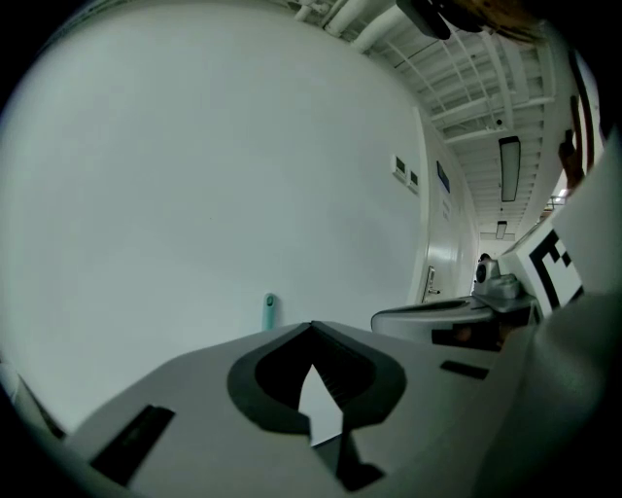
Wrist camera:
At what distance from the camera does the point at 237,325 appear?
259 mm
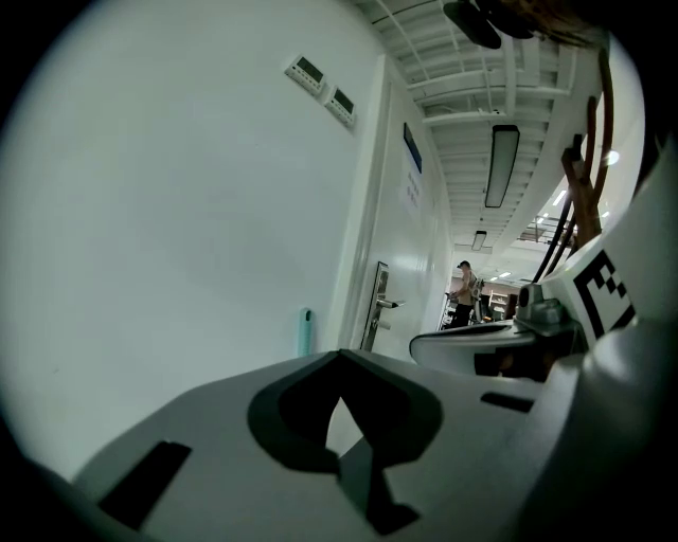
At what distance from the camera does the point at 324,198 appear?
308 mm
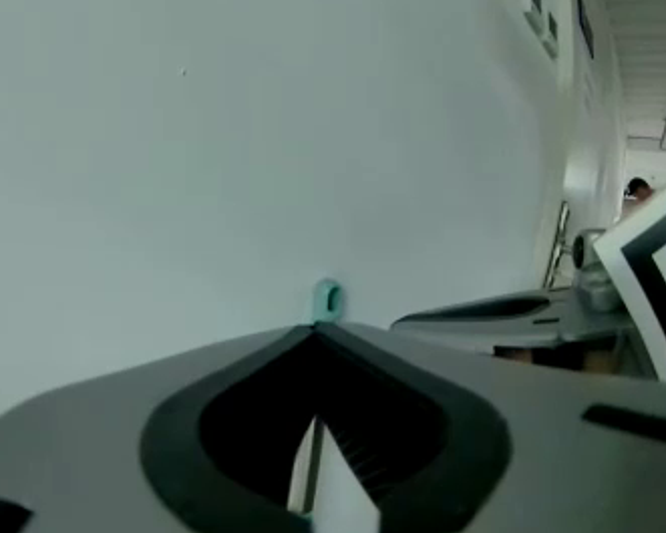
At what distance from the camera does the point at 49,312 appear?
138 mm
